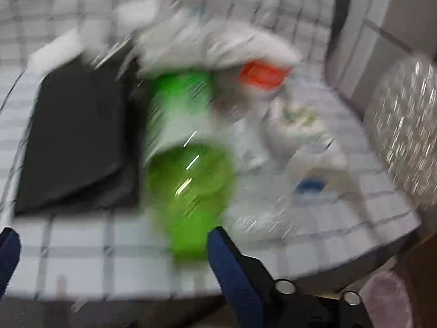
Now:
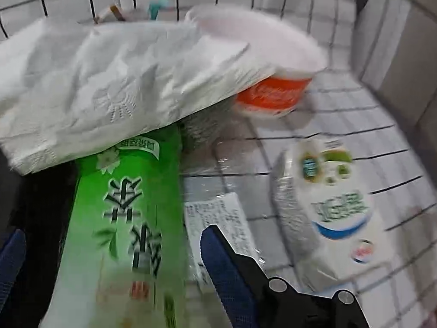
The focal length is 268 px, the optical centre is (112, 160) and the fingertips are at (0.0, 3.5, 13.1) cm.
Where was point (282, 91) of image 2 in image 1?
[270, 74]
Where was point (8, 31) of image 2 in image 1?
[86, 7]
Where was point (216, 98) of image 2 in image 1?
[235, 60]
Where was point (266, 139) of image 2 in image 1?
[258, 106]
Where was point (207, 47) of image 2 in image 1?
[230, 35]
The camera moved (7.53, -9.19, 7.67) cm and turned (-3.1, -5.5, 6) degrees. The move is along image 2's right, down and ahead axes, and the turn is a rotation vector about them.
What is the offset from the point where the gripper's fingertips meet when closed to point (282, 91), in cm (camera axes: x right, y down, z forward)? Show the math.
In image 1: (270, 74)
Lens distortion: too large to triangulate
Depth ≈ 18.3 cm
Right of the camera ≈ 14.0 cm
Down from the camera ≈ -5.7 cm
From the fingertips = (right, down, depth) - fingertips = (14.0, -5.7, 18.3) - (0.0, 3.5, 13.1) = (14.0, -9.2, 5.2) cm
Between the fingers? no
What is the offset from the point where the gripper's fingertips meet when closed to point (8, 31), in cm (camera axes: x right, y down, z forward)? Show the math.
In image 1: (86, 7)
Lens distortion: too large to triangulate
Depth ≈ 23.7 cm
Right of the camera ≈ -10.7 cm
Down from the camera ≈ -13.3 cm
From the fingertips = (right, down, depth) - fingertips = (-10.7, -13.3, 23.7) - (0.0, 3.5, 13.1) = (-10.7, -16.8, 10.6) cm
Between the fingers? no
